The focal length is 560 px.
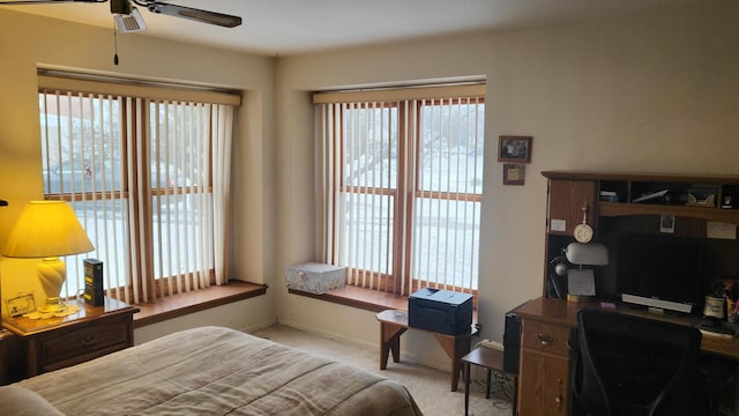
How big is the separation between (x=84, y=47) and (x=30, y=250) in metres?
1.39

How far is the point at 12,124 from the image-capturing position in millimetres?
3320

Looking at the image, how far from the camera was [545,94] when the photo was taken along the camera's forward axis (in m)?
3.57

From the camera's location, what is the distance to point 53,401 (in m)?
2.21

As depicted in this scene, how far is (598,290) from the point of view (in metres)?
3.41

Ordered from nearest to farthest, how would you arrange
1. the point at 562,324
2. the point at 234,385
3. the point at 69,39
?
1. the point at 234,385
2. the point at 562,324
3. the point at 69,39

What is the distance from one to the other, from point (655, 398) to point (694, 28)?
2.00 metres

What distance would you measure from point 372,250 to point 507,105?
1.75 meters

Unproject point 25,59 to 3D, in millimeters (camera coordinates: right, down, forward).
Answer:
(-2070, -894, 3354)

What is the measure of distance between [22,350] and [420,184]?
9.54 feet

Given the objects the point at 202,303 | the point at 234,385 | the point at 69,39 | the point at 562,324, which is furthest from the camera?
the point at 202,303

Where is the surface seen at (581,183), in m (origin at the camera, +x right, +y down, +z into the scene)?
(1.20, -0.14, 3.14)

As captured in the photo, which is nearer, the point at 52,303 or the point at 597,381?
the point at 597,381

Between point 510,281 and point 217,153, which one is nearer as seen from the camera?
point 510,281

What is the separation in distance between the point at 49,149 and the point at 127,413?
2.34 meters

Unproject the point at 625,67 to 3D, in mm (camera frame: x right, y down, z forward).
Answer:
(1508, -827, 3281)

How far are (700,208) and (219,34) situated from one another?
10.4ft

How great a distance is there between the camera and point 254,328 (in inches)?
195

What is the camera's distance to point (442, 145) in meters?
4.30

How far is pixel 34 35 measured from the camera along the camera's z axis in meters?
3.38

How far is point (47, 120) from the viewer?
3.71 metres

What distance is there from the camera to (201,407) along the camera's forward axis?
2180 millimetres

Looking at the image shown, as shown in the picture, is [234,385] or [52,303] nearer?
[234,385]
